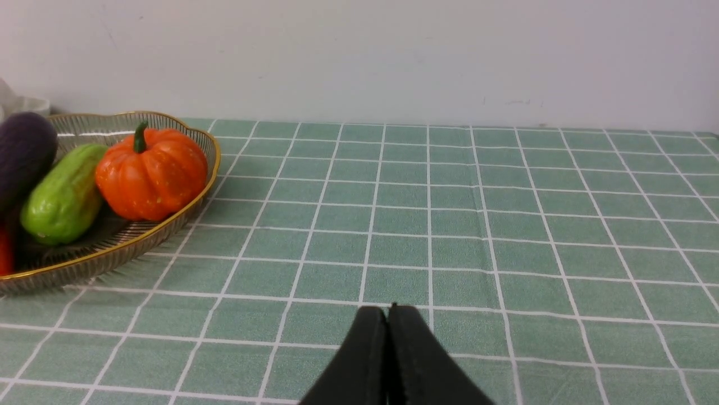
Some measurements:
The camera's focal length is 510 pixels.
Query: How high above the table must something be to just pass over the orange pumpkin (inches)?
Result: 3.1
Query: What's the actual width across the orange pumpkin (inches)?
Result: 3.2
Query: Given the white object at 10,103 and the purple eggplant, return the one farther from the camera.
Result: white object
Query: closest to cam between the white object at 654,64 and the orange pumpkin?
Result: orange pumpkin
